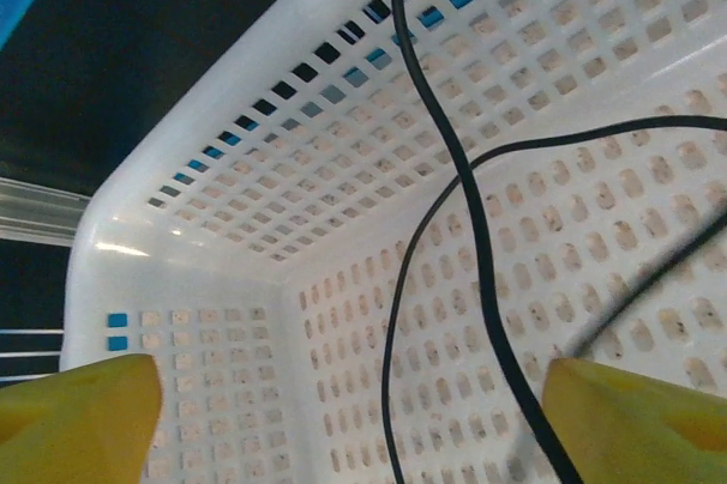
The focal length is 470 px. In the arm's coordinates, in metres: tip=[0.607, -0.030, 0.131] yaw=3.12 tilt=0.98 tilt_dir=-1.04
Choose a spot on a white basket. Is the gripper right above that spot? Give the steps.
White basket: at (242, 266)
Spot straight below the gripper: (525, 372)
Gap right in the image: about -0.131 m
Gap up in the image: about 0.051 m
Image right, in the arm's axes = (cos(yaw), sin(yaw)) = (cos(3.12), sin(3.12)) = (-1.000, 0.022)
Image up, in the arm's axes = (-sin(yaw), cos(yaw)) = (-0.022, -1.000)
Move = gap right * image right + gap up * image up = -0.131 * (-1.000, 0.022) + 0.051 * (-0.022, -1.000) = (0.130, -0.054) m
Goal = tip + move = (0.607, -0.030) + (0.130, -0.054) = (0.737, -0.084) m
Distance to move = sqrt(0.130^2 + (-0.054)^2) = 0.141 m
Lined up (within 0.02 m)? 0.141 >= 0.02, so no
